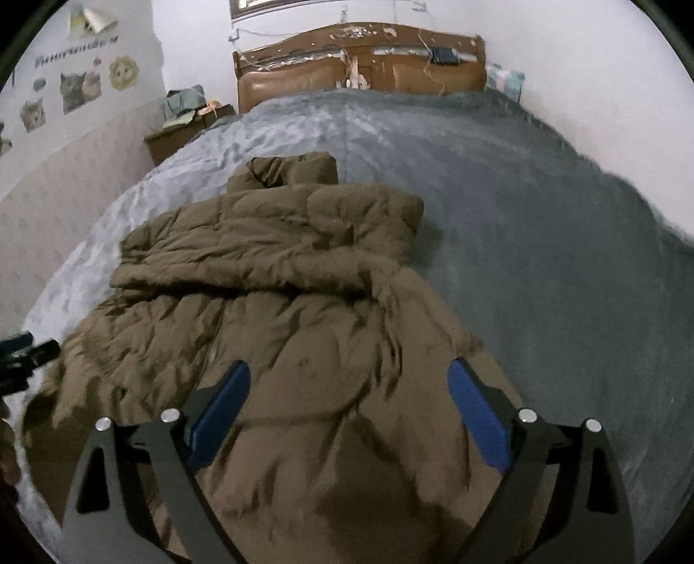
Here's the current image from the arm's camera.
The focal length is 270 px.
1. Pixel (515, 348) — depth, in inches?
9.3 inches
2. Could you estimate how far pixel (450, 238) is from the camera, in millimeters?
372 millimeters
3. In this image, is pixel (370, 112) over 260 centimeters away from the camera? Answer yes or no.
No
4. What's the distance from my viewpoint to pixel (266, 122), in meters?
1.088 meters
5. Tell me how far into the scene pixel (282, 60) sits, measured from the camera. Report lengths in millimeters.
1377 millimeters
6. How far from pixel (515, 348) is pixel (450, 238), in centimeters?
19.3 centimeters
